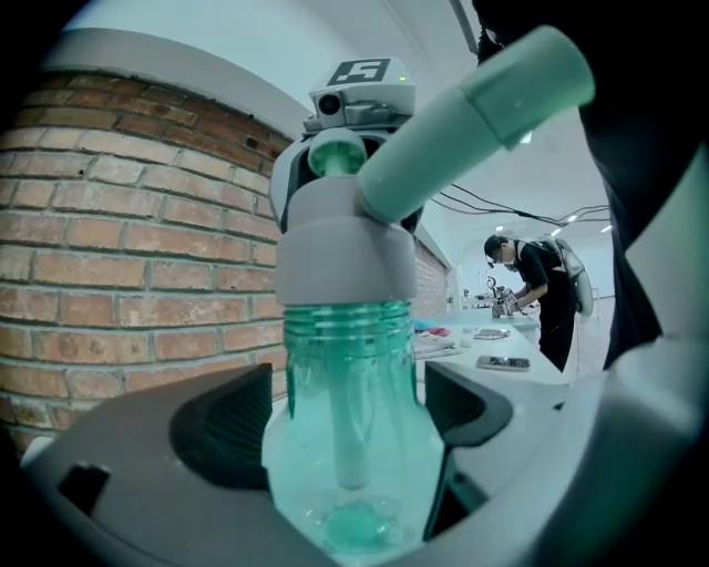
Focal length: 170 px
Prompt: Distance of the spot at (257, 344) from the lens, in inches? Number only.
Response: 12.0

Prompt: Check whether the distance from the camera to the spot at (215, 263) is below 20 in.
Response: Yes

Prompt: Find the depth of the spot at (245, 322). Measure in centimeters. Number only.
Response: 29.3

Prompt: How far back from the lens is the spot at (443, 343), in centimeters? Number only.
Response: 57.4

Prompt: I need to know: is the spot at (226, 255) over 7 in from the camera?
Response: Yes

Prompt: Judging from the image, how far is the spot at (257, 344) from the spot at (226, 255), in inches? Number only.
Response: 7.4

